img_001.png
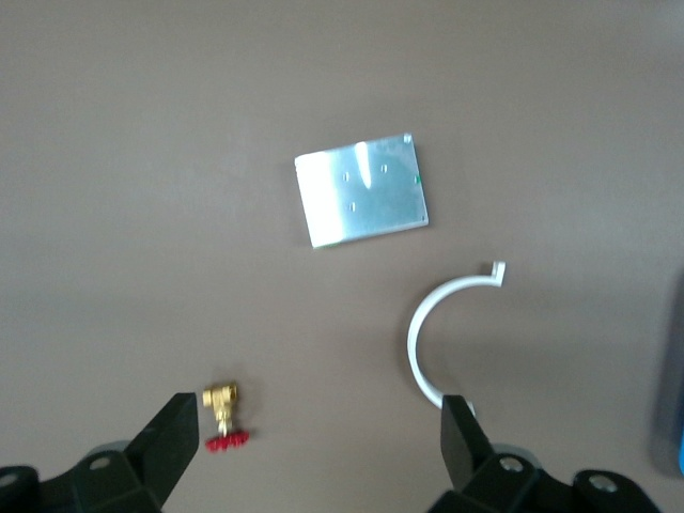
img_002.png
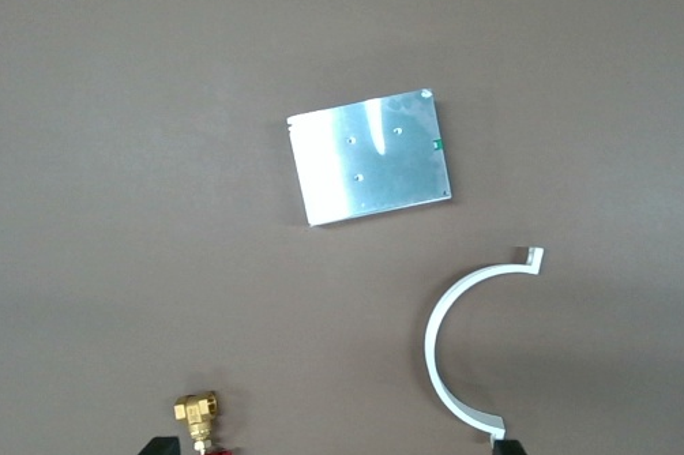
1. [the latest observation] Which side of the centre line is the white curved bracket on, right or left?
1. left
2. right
2.
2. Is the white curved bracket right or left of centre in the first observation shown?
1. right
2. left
1.
